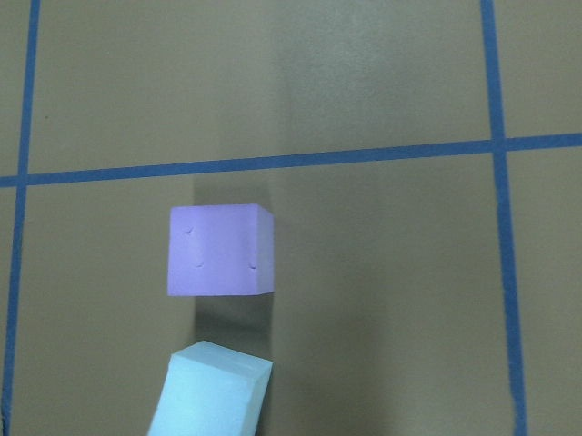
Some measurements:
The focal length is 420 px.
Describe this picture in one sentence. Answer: A purple block and a light blue block sit on a grey-brown surface marked with a grid of blue lines.
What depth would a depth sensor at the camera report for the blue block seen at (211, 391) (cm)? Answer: Approx. 26.5 cm
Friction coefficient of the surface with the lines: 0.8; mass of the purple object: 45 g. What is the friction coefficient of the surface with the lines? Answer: 0.8
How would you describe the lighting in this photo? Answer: Dim, with soft shadows
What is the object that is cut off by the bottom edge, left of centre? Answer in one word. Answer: Block
